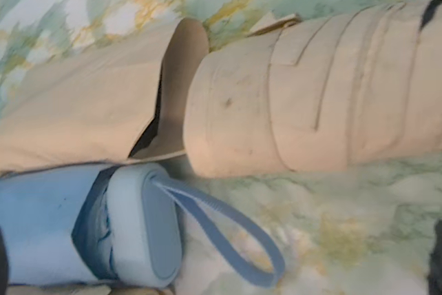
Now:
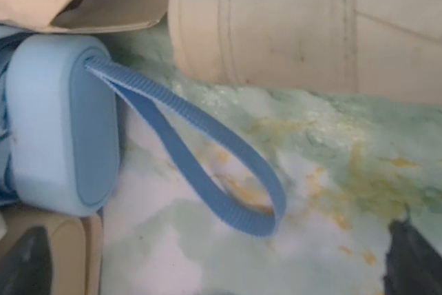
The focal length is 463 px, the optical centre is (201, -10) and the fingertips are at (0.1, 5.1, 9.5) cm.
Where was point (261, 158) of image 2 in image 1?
[265, 232]
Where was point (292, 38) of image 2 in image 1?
[244, 141]
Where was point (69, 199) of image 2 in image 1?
[148, 273]
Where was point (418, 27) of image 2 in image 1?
[300, 125]
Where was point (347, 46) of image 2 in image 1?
[270, 142]
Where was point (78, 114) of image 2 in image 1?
[149, 213]
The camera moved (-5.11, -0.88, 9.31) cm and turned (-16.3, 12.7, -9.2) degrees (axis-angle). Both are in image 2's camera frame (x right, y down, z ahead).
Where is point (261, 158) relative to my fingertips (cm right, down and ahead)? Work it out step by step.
In image 1: (265, 232)
Lens distortion: small
Without the rotation = (265, 232) rotated by (16.3, -12.7, 9.2) degrees = (135, 81)
Parallax in x = 135 − 261 = -126 px
Pixels from centre = 135 − 201 = -66 px
Depth = (focal length × move right − pixels from centre × move ahead) ÷ parallax = (463 × (-5.11) − (-66) × 9.31) ÷ (-126) = (-2365.93 − (-614.46)) ÷ (-126) = -1751.47 ÷ (-126) = 13.9 cm
Right of the camera ≈ 1.8 cm
Down from the camera ≈ 4.8 cm
Offset = (right, down, depth) − fingertips = (1.8, 4.8, 13.9) − (0.1, 5.1, 9.5) = (1.7, -0.3, 4.4) cm
Between the fingers? no
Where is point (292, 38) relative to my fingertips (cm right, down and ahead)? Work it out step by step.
In image 1: (244, 141)
Lens distortion: small
Without the rotation = (244, 141) rotated by (16.3, -12.7, 9.2) degrees = (128, 1)
Parallax in x = 128 − 292 = -164 px
Pixels from centre = 128 − 201 = -73 px
Depth = (focal length × move right − pixels from centre × move ahead) ÷ parallax = (463 × (-5.11) − (-73) × 9.31) ÷ (-164) = (-2365.93 − (-679.63)) ÷ (-164) = -1686.3 ÷ (-164) = 10.3 cm
Right of the camera = (x − centre x) × depth ÷ focal length = (292 − 201) × 10.3 ÷ 463 = 2.0 cm
Down from the camera = (y − centre y) × depth ÷ focal length = (38 − (-10)) × 10.3 ÷ 463 = 1.1 cm
Offset = (right, down, depth) − fingertips = (2.0, 1.1, 10.3) − (0.1, 5.1, 9.5) = (1.9, -4.0, 0.8) cm
Between the fingers? no
